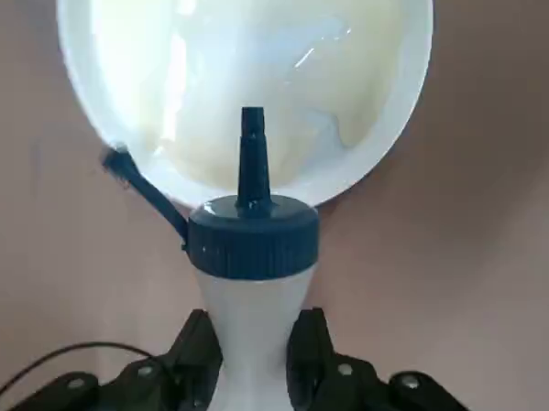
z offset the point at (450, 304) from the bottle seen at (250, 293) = 184 mm
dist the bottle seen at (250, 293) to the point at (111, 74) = 151 mm
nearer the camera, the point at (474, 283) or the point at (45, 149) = the point at (45, 149)
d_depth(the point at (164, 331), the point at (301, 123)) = 68 mm
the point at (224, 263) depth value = 107 mm
